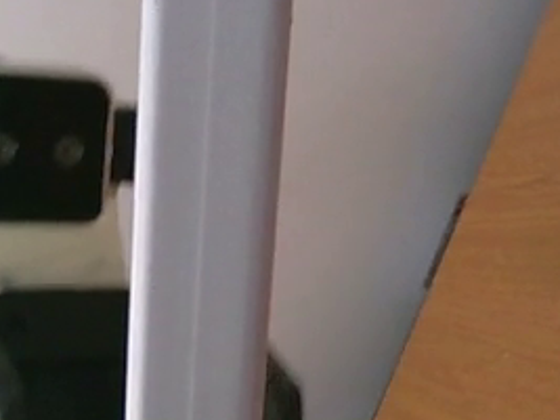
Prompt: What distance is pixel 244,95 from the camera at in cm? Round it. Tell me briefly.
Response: 7 cm from the camera.

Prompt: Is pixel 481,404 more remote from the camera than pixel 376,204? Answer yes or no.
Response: no

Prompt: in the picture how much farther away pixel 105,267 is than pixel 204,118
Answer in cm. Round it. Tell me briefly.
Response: Something like 16 cm.

